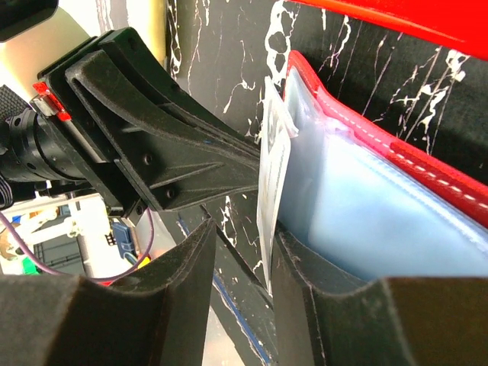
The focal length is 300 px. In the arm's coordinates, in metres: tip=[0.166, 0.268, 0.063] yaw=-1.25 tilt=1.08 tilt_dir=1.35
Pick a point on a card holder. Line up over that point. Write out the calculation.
Card holder: at (349, 205)
Going straight down, the gripper lands at: (279, 213)
Gap right in the picture ≈ 0.038 m
Gap up in the picture ≈ 0.019 m
Picture right, in the arm's axes = (cos(yaw), sin(yaw)) = (cos(-1.25), sin(-1.25)) = (0.315, -0.949)
Picture up, in the arm's axes = (-sin(yaw), cos(yaw)) = (0.949, 0.315)
Move = gap right × picture right + gap up × picture up = 0.038 × (0.315, -0.949) + 0.019 × (0.949, 0.315) = (0.030, -0.030) m
Goal = tip + move = (0.166, 0.268) + (0.030, -0.030) = (0.196, 0.238) m
Length of the move = √(0.030² + (-0.030)²) = 0.042 m
Already lined up (within 0.02 m)? 0.042 ≥ 0.02, so no
